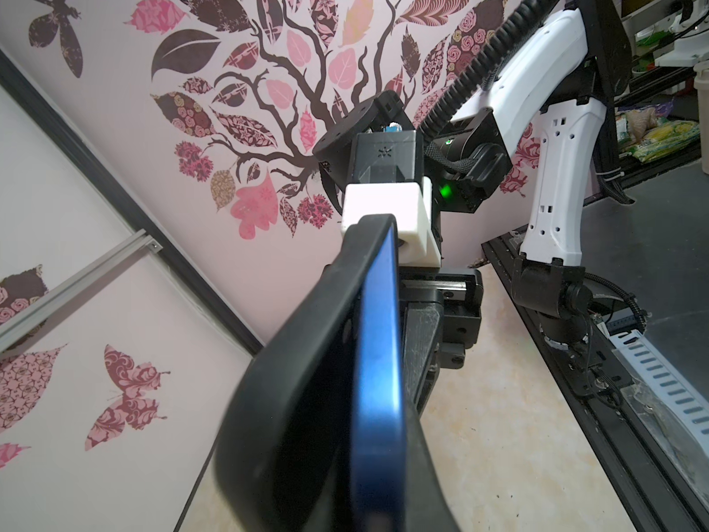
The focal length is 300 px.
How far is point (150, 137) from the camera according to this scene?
68.9 cm

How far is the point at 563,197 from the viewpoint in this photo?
0.346m

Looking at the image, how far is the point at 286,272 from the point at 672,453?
30.26 inches

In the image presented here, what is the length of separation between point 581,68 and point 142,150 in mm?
840

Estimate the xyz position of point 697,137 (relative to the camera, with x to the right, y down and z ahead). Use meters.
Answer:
(0.756, -0.264, 0.585)

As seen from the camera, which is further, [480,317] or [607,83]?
[607,83]

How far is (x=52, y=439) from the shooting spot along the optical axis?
21.44 inches

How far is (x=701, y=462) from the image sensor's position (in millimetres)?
284

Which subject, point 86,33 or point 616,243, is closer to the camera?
point 616,243

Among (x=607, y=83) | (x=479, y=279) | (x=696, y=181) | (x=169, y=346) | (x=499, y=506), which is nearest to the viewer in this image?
(x=479, y=279)

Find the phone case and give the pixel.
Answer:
(297, 368)

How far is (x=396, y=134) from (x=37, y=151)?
86.8 cm

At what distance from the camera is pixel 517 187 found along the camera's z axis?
0.655 m

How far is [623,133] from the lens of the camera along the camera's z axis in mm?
691

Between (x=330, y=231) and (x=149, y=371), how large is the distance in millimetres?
502

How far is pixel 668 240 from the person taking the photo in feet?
1.538

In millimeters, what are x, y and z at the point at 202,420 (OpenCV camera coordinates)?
(-362, 347, 763)

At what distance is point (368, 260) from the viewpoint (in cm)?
7.9
